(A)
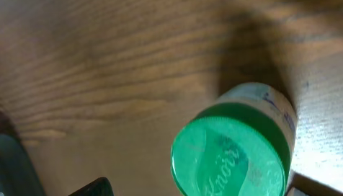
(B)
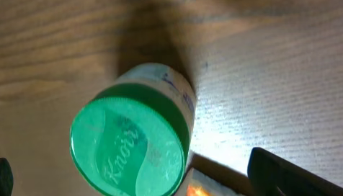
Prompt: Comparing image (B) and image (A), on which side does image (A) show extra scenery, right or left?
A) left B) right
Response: A

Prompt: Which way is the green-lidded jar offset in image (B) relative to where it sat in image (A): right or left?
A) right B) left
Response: B

